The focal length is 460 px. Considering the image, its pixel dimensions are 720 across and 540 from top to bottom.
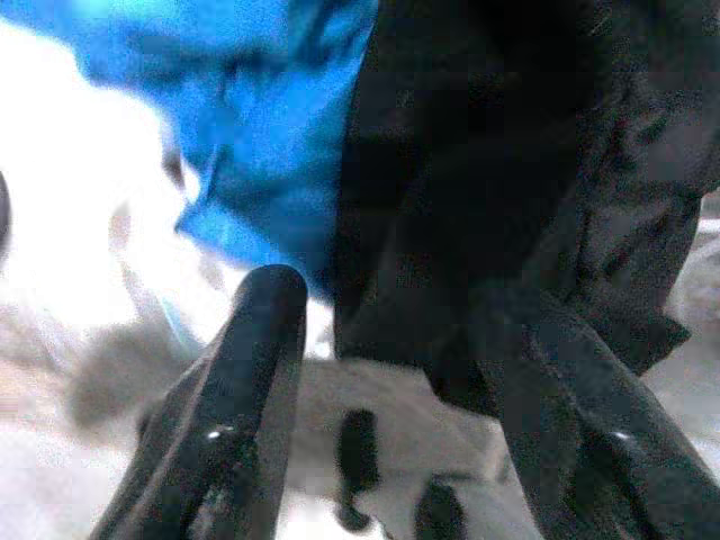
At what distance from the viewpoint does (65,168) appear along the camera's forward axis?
25.38 inches

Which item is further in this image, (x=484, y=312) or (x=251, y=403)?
(x=484, y=312)

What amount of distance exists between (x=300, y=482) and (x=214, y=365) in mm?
725

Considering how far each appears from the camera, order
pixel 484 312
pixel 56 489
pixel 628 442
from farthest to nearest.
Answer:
pixel 56 489
pixel 484 312
pixel 628 442

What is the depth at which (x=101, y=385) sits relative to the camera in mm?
636

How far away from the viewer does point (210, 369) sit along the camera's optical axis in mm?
63

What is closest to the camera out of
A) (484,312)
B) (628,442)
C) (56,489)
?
(628,442)

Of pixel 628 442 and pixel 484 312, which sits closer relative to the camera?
pixel 628 442

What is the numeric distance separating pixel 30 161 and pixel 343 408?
22.76 inches

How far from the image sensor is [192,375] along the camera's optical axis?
0.065m

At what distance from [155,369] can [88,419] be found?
10.5 cm

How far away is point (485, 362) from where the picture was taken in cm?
9.3

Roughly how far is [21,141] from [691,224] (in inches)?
30.33

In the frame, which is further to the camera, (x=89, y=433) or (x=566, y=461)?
(x=89, y=433)

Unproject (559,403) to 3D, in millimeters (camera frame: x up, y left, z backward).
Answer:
(-18, -27, -64)

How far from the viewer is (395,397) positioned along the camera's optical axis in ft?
2.543

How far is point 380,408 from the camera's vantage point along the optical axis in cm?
76.4

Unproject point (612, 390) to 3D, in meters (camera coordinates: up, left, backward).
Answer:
(-0.016, -0.033, -0.062)

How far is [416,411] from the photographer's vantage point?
0.787m

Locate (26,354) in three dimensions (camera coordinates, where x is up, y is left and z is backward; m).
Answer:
(-0.109, 0.451, -0.610)

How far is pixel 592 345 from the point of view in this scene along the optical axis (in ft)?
0.227

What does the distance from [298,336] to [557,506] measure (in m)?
0.051

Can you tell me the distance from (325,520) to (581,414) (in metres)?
0.748
